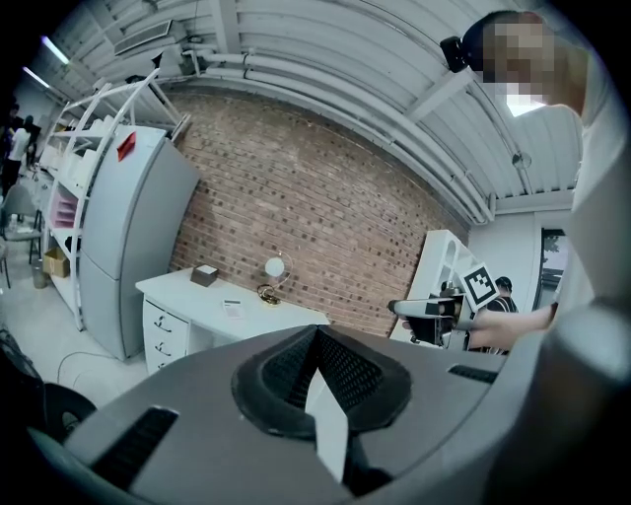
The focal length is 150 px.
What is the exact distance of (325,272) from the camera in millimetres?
1281

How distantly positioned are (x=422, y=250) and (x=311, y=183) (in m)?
1.439

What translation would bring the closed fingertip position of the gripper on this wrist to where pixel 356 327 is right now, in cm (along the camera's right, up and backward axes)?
(38.6, -70.9, -127.8)

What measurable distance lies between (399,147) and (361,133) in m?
0.423

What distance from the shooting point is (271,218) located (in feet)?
3.784

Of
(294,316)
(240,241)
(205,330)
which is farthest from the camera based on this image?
(240,241)

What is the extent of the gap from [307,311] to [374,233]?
942 millimetres

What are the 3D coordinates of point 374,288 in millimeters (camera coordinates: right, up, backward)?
(563, -356, -1404)

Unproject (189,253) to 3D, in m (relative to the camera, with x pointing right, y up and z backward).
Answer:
(-1.055, -0.010, -1.010)

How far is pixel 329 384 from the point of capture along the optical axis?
0.282 ft

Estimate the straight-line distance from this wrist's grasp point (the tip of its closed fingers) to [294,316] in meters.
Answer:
1.009

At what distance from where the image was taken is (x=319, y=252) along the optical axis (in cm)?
125.9

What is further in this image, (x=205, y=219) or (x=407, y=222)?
(x=407, y=222)

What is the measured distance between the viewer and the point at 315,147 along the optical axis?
3.922 feet

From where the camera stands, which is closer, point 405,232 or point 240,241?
point 240,241

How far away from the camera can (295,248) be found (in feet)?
3.971

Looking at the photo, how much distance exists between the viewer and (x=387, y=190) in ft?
4.553

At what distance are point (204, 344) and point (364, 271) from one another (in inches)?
52.03

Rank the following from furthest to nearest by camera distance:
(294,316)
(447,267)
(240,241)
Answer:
(447,267) > (240,241) > (294,316)

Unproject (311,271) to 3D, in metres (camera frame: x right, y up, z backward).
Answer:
(-0.054, -0.161, -1.251)

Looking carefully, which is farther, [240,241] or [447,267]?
[447,267]

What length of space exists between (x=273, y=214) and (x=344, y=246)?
2.175ft

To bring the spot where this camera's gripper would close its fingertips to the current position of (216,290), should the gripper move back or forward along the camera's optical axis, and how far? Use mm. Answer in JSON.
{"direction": "forward", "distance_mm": 763}

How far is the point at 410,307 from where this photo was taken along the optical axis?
0.746 feet

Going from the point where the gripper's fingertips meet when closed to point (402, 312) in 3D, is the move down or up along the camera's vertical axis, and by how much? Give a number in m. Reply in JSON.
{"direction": "down", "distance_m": 0.052}

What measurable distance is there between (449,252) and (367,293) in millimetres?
1026

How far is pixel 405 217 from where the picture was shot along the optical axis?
57.32 inches
